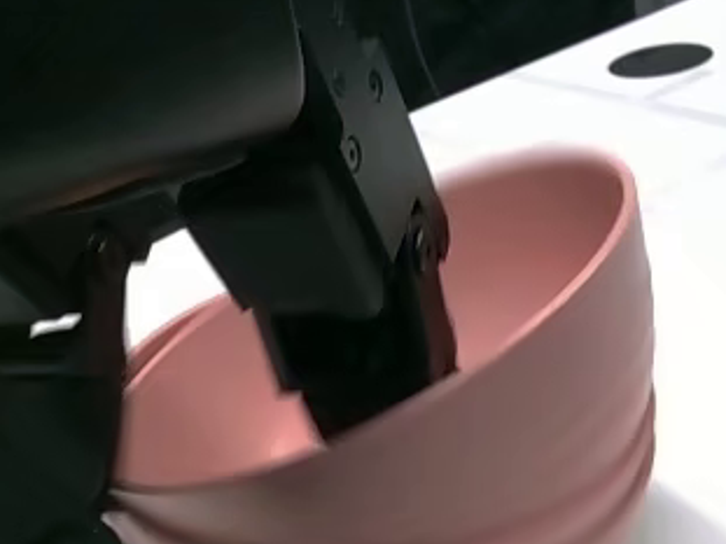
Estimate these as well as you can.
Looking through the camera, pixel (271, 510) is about 13.5 cm away.
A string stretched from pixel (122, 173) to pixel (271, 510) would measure 7.4 cm.
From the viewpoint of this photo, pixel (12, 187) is 6.8 cm away.
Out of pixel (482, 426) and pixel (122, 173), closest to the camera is pixel (122, 173).
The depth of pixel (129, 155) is 7.5 cm.
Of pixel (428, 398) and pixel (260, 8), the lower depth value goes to pixel (260, 8).
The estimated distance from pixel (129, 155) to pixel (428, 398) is 6.8 cm.
